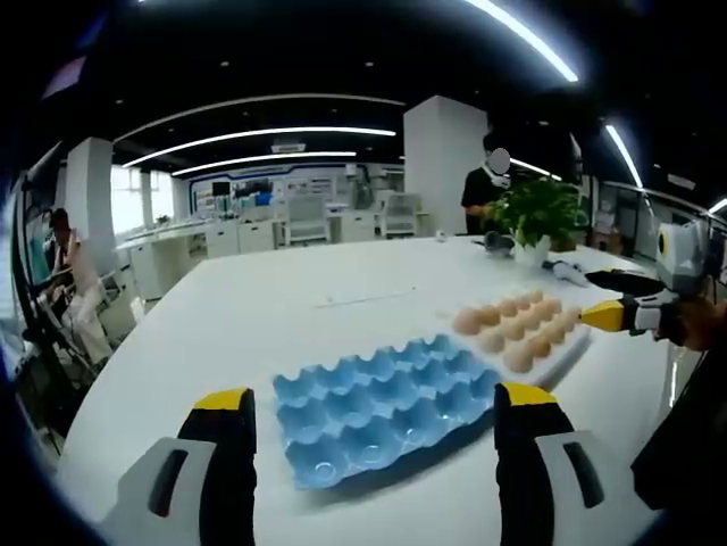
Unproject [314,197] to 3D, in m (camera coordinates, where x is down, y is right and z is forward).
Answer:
(-0.832, -0.601, 2.409)

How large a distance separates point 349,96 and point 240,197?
329.5 cm

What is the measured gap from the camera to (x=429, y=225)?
3.16 m

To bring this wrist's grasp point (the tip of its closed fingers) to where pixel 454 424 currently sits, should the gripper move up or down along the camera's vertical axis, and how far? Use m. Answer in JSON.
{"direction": "down", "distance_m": 0.080}

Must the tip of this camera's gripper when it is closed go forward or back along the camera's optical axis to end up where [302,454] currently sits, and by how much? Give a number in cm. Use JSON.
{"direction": "forward", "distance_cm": 3.4}

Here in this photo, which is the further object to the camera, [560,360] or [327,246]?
[327,246]

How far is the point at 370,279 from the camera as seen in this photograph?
2.100 feet

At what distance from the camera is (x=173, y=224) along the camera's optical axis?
3.83 meters

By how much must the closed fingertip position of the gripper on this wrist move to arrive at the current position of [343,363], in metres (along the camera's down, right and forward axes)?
(0.052, -0.030, 0.147)

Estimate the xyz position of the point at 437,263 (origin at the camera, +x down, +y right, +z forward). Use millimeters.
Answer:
(-44, 222, 783)

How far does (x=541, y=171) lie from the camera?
3486 millimetres

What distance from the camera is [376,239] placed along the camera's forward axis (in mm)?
2857

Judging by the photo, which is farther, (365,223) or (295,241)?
(365,223)

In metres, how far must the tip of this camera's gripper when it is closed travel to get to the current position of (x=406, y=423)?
0.12

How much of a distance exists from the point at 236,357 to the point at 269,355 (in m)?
0.06

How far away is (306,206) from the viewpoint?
7.905 ft

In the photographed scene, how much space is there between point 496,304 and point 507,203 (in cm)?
50.8

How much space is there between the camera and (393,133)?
15.296 ft

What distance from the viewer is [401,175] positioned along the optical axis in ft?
18.83

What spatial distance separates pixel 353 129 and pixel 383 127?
65.2cm

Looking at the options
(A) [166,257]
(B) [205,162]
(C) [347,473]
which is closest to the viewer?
(C) [347,473]

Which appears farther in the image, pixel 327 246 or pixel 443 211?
pixel 443 211

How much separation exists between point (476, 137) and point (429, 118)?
0.76 meters

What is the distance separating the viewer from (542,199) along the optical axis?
608mm

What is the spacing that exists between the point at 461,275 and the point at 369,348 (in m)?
0.42

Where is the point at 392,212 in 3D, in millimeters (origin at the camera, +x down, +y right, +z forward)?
(-773, 257, 2837)

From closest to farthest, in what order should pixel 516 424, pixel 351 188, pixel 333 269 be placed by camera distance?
pixel 516 424 → pixel 333 269 → pixel 351 188
